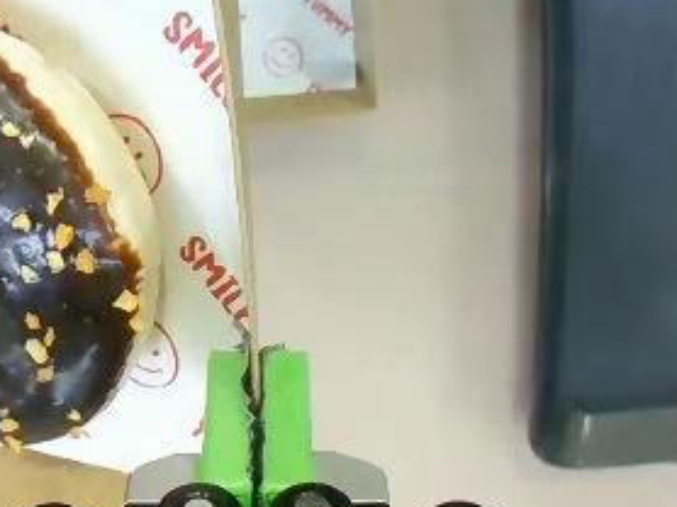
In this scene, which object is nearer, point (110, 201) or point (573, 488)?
point (110, 201)

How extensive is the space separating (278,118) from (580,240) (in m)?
0.159

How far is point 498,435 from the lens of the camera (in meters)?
0.490

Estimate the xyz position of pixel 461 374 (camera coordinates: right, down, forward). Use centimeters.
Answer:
(6.7, 6.5, 47.1)

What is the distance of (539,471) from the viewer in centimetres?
50.2

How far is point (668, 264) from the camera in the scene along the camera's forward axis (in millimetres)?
430

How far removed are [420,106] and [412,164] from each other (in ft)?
0.096

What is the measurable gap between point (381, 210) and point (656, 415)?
0.200 meters

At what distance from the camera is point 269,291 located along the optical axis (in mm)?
452

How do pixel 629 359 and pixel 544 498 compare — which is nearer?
pixel 629 359

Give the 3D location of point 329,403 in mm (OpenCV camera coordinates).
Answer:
(-4, 83, 484)

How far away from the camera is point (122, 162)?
13.8cm

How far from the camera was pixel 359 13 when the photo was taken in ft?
1.251

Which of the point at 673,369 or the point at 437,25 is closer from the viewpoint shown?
the point at 437,25

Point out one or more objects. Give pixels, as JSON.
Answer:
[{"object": "chocolate ring donut", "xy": [23, 293]}]

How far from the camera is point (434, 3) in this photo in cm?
38.1

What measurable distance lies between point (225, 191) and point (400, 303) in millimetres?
313

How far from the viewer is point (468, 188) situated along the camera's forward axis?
42.2cm
